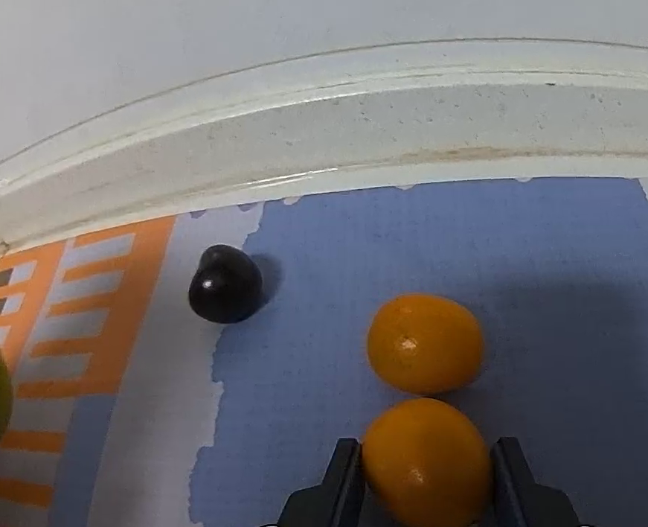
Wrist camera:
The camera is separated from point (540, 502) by 3.0 in.
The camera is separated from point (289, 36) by 8.4 in.
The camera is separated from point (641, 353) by 5.0 in.
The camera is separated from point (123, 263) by 9.0 in.
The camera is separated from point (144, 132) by 9.8 in.
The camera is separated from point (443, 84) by 8.2 in.
